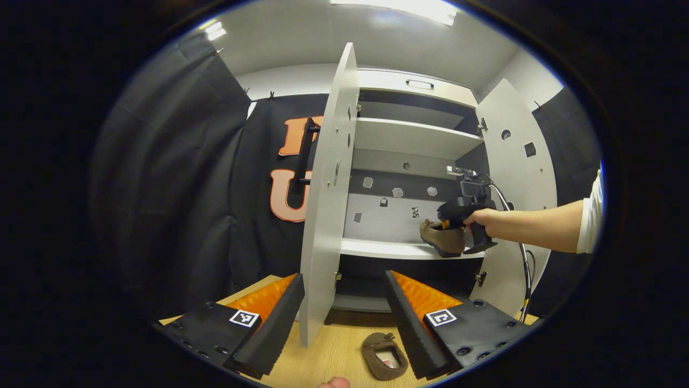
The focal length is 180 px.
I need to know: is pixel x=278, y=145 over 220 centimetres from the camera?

no

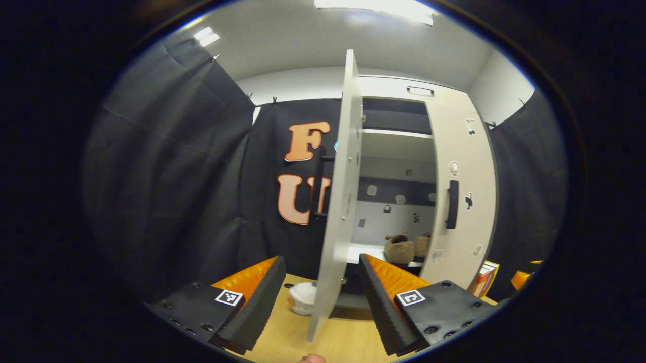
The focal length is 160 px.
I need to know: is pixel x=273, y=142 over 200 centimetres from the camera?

no

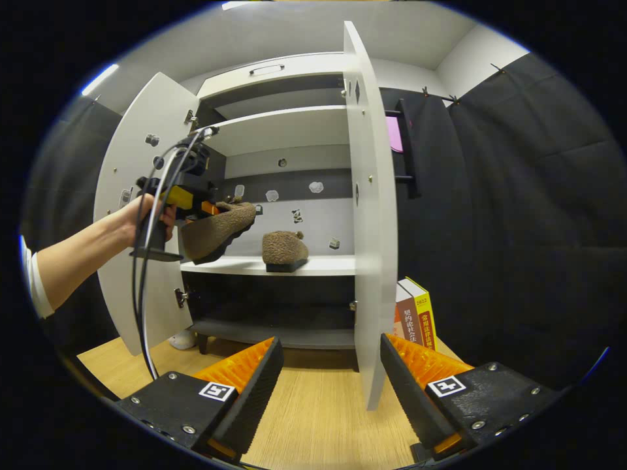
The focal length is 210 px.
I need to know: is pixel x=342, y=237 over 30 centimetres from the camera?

yes

